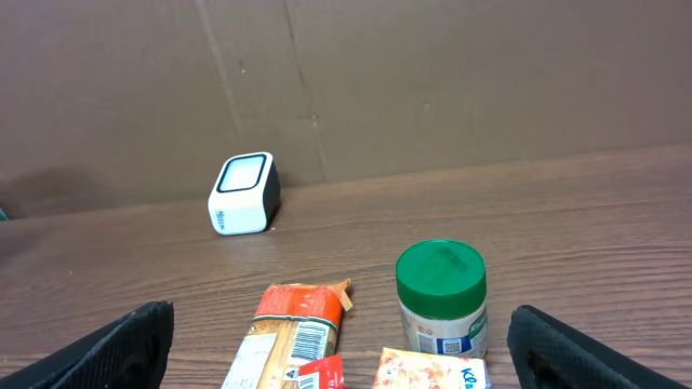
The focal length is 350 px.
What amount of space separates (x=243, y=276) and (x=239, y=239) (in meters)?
0.101

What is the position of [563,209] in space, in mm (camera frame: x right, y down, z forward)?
(279, 20, 439)

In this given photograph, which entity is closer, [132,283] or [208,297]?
[208,297]

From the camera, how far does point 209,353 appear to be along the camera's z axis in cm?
33.6

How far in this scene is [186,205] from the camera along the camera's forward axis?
689mm

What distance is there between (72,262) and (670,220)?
0.825 meters

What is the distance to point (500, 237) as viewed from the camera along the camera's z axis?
412 mm

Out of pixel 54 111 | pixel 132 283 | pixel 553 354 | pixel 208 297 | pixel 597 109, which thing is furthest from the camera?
pixel 54 111

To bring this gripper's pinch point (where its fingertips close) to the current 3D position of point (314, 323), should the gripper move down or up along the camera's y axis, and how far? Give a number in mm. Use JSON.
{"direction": "down", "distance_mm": 80}

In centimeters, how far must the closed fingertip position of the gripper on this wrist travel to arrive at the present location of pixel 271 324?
23.9

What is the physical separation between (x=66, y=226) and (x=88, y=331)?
1.412 ft

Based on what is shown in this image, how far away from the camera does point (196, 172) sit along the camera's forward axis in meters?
0.703

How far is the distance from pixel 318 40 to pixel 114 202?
0.586 meters

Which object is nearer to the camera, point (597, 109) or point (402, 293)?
point (402, 293)

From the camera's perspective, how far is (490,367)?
270 mm

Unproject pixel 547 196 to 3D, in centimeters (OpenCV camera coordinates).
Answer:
(27.7, 0.4, 47.2)

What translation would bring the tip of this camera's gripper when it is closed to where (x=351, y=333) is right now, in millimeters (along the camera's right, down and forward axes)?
(9, 96, 231)

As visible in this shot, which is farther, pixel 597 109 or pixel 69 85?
pixel 69 85

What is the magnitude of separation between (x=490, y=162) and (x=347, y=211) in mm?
260

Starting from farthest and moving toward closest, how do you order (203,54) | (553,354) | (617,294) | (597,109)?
(203,54), (597,109), (617,294), (553,354)

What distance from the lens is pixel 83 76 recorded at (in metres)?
0.650

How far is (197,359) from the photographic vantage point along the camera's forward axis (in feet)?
1.094

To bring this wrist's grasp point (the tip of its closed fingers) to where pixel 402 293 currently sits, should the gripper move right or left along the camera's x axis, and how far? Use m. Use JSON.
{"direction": "right", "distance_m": 0.044}

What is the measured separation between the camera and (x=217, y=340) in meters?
0.350

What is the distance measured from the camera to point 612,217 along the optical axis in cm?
40.5

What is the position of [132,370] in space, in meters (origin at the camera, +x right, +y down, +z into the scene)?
(-0.048, 0.041, 0.080)

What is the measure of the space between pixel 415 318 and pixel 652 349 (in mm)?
179
